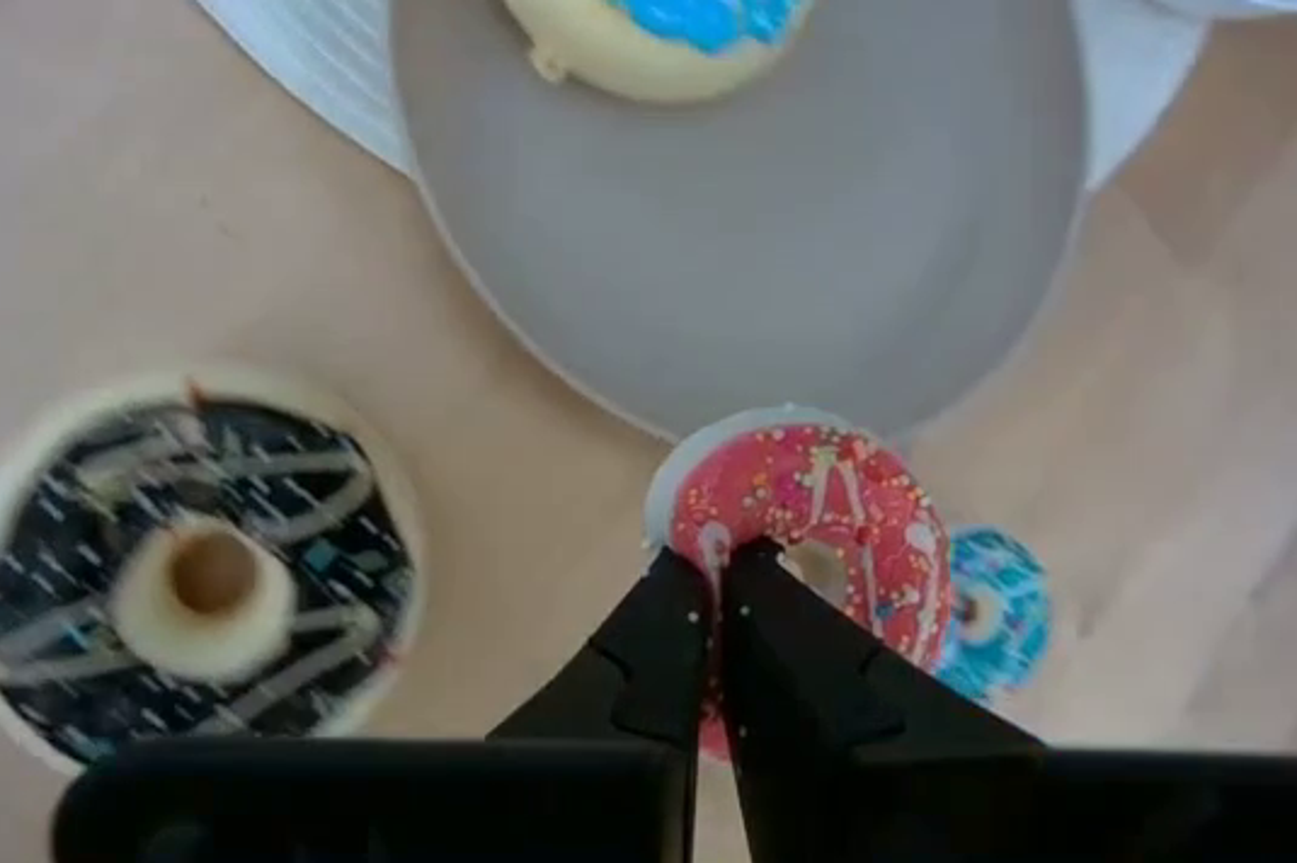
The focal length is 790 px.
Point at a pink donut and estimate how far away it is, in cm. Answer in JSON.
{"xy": [781, 473], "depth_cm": 10.2}
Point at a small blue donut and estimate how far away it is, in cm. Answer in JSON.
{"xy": [997, 633], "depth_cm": 21.4}
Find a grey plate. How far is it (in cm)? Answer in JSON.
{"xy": [781, 243], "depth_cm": 20.8}
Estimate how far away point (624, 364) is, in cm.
18.9
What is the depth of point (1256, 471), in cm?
26.8
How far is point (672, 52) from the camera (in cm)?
16.9
